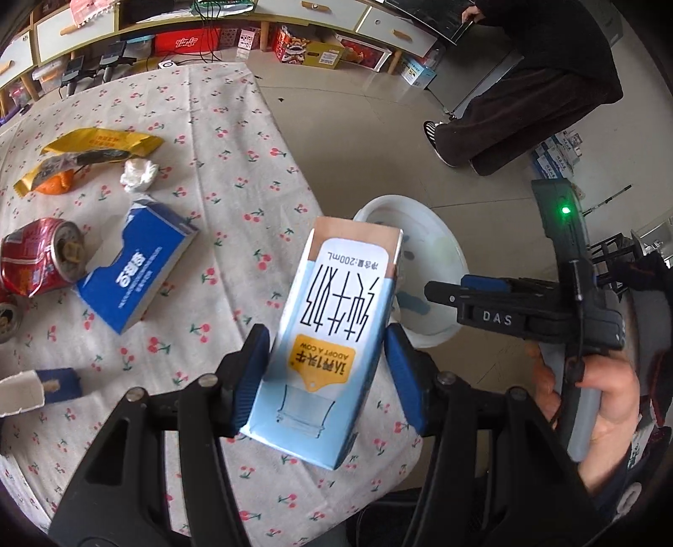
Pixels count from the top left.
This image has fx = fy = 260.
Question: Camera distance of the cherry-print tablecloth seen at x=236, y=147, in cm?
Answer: ~23.1cm

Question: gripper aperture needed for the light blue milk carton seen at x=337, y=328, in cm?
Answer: ~4.5cm

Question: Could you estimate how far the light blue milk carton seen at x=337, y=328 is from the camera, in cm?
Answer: ~10.3cm

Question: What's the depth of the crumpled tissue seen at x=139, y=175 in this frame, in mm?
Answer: ~168mm

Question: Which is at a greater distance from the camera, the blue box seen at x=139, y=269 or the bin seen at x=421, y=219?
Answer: the bin

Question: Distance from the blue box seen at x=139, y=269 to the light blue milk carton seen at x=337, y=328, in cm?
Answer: ~14.2cm

